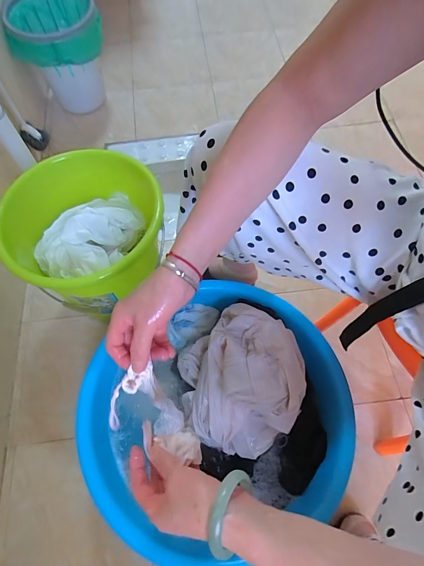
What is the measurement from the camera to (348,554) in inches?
8.44

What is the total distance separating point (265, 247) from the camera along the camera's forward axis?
1.644ft

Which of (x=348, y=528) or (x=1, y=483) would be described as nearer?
(x=348, y=528)

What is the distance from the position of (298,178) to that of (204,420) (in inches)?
17.07

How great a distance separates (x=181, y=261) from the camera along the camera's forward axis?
0.313 m

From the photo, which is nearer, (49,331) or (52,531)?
(52,531)

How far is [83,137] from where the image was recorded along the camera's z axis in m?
1.158

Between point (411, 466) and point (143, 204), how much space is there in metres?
0.698

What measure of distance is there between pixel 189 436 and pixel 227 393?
0.578ft

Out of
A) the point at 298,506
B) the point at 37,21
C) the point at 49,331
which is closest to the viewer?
the point at 298,506

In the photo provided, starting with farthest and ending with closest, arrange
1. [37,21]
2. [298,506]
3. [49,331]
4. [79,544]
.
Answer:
[37,21] > [49,331] > [79,544] > [298,506]

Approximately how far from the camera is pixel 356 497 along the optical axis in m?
0.626

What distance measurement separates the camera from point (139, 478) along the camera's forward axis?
0.317 metres

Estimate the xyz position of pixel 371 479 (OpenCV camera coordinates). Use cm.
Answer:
(33.5, 41.4, 64.1)

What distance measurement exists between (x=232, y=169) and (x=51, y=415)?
698 mm

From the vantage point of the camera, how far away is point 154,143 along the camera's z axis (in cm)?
109.7

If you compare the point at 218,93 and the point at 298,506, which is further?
the point at 218,93

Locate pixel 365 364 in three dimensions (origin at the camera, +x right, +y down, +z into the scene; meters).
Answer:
(0.375, 0.202, 0.765)

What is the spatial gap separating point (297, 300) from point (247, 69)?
99.1 cm

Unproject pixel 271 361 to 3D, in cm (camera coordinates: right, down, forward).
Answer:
(9.7, 12.9, 50.6)

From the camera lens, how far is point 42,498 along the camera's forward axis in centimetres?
62.4

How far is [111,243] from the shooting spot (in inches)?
26.30

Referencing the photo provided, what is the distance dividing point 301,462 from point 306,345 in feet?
0.717
